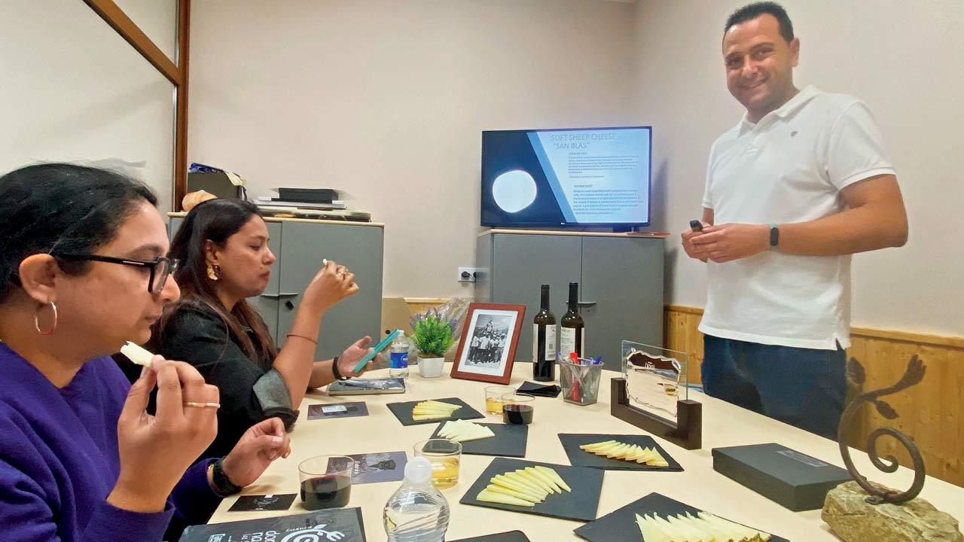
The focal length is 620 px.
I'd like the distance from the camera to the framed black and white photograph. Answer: 1.80 m
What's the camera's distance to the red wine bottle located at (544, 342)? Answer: 1.77 m
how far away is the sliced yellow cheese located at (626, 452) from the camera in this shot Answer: 1.12 m
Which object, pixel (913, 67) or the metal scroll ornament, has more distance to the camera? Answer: pixel (913, 67)
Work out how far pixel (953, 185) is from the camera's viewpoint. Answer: 1.62 m
